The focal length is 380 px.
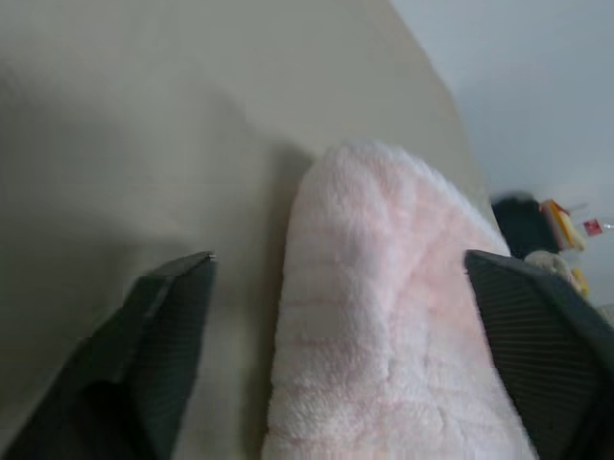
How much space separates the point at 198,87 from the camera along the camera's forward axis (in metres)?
0.149

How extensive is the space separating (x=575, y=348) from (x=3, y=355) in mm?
105

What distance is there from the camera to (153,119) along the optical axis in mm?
124

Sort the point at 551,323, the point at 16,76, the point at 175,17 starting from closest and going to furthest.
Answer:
the point at 551,323 < the point at 16,76 < the point at 175,17

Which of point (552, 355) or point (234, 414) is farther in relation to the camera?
point (234, 414)

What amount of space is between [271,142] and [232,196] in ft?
0.152

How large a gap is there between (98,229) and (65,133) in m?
0.028

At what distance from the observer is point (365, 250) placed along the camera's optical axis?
5.10 inches

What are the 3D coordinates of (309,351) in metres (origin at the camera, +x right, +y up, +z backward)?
(0.001, -0.035, -0.111)

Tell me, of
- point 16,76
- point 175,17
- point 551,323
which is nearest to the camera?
point 551,323

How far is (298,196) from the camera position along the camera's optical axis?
149mm

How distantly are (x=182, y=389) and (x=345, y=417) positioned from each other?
0.050 meters

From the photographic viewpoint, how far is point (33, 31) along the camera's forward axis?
0.103 meters

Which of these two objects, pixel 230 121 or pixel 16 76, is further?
pixel 230 121

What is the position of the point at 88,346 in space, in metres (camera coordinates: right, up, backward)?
(-0.035, -0.019, -0.060)

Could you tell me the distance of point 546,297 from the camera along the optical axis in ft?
0.230

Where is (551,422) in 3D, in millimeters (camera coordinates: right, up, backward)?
(45, -36, -69)

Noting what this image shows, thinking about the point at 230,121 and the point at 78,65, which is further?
the point at 230,121

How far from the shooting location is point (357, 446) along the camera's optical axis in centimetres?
10.9

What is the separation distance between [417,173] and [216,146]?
0.081m

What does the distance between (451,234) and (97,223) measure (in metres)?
0.137

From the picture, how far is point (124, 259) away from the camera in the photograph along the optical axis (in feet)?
0.326

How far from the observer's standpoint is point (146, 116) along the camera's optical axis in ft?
0.402
